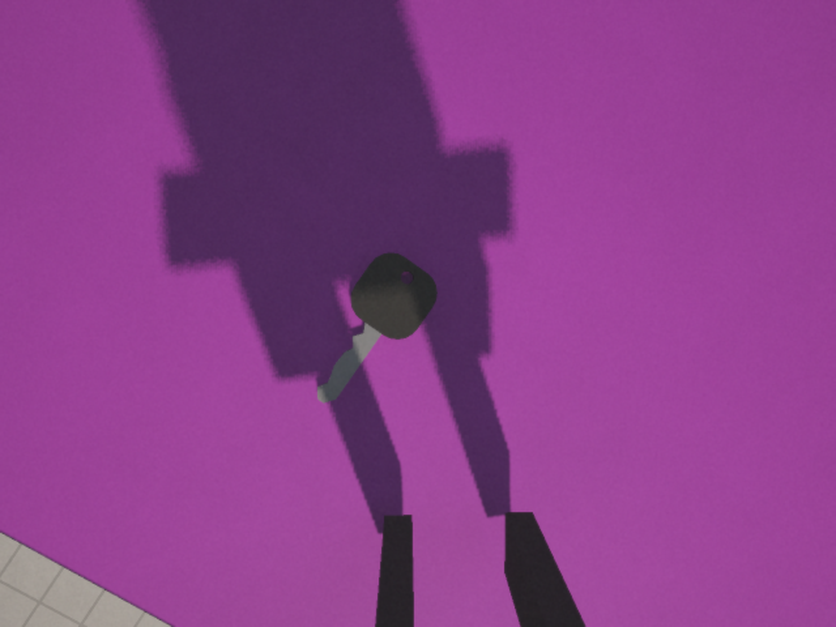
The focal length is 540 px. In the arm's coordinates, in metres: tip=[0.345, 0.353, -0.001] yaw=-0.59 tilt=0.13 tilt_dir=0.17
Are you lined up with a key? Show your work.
Key: at (382, 312)
Where the gripper would land: (451, 525)
Offset right in the picture ≈ -0.021 m
Offset up in the picture ≈ 0.068 m
Picture right, in the arm's axes = (cos(yaw), sin(yaw)) = (cos(-0.59), sin(-0.59)) = (0.831, -0.556)
Picture up, in the arm's axes = (-sin(yaw), cos(yaw)) = (0.556, 0.831)
Move = offset right * picture right + offset up * picture up = -0.021 * (0.831, -0.556) + 0.068 * (0.556, 0.831) = (0.020, 0.068) m
Target = tip + move = (0.345, 0.353) + (0.020, 0.068) = (0.365, 0.421) m
Distance to move = sqrt(0.020^2 + 0.068^2) = 0.071 m
Lined up (within 0.02 m)? 0.071 >= 0.02, so no
